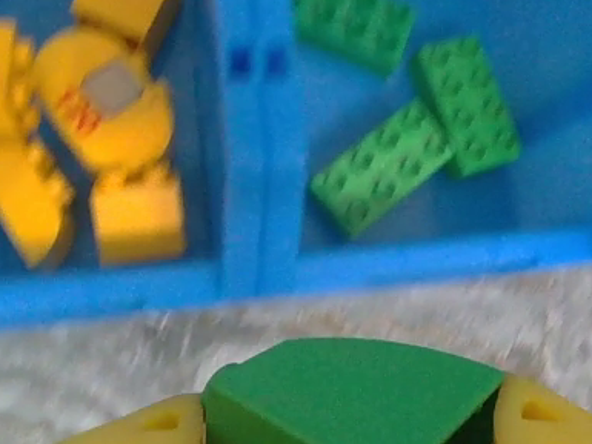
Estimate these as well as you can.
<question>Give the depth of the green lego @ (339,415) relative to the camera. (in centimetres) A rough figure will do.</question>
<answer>About 8 centimetres from the camera.</answer>
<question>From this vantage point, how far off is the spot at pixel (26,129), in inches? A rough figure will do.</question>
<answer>The depth is 9 inches.</answer>
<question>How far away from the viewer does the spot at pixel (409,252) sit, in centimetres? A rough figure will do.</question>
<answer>23 centimetres or so.</answer>
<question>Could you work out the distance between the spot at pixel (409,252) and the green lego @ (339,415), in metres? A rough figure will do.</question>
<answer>0.16 metres or so.</answer>
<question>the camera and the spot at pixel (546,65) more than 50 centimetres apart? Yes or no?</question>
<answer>No.</answer>
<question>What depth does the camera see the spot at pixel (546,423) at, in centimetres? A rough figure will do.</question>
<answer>Maybe 8 centimetres.</answer>
